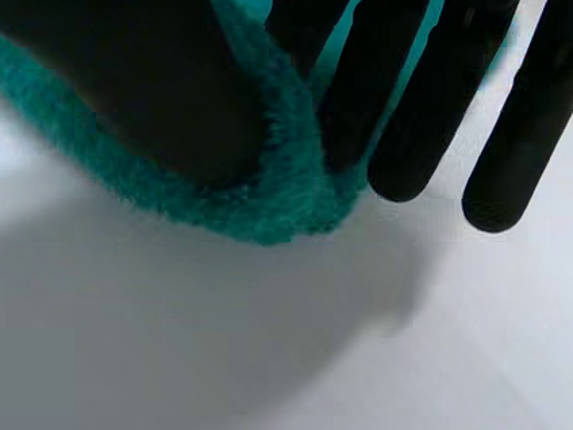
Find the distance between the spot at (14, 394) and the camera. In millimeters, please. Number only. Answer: 106
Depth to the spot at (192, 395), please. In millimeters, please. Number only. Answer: 118
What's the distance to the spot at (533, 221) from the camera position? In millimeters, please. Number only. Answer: 224
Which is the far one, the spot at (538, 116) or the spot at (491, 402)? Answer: spot at (491, 402)
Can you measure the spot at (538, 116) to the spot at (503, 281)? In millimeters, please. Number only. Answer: 87
